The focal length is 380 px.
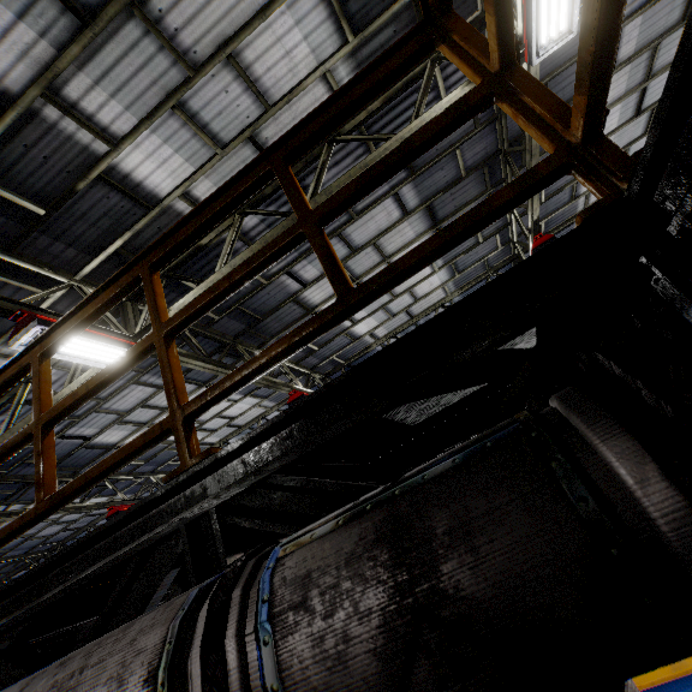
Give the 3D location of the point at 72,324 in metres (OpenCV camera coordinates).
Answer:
(-1.70, -0.13, 2.43)

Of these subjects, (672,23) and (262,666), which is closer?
(262,666)

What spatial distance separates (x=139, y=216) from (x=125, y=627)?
20.5 ft

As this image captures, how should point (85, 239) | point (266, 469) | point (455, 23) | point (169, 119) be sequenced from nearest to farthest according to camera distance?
point (266, 469), point (455, 23), point (169, 119), point (85, 239)

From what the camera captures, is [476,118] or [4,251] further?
[476,118]

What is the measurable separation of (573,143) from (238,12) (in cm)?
487

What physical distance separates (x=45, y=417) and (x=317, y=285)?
24.3 feet

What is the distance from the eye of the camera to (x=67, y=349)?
19.0ft

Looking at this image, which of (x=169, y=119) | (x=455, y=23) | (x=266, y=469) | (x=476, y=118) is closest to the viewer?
(x=266, y=469)

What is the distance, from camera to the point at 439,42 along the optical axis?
5.81 ft

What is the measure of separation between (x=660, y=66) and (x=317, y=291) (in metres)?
8.73

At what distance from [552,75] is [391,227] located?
3967 mm

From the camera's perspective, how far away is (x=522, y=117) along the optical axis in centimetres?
148

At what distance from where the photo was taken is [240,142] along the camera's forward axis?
5626 mm

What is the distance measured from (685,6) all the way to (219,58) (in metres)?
8.46

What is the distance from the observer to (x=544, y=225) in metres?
11.3

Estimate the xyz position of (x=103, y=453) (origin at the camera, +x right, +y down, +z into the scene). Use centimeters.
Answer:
(-741, 328, 1209)

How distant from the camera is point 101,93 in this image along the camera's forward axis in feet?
15.0

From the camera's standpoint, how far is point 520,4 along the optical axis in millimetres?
4540

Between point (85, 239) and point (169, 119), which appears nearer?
point (169, 119)

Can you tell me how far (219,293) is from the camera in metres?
1.95

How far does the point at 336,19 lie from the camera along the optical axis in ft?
15.9

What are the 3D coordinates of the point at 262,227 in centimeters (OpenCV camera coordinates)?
(-156, -223, 721)
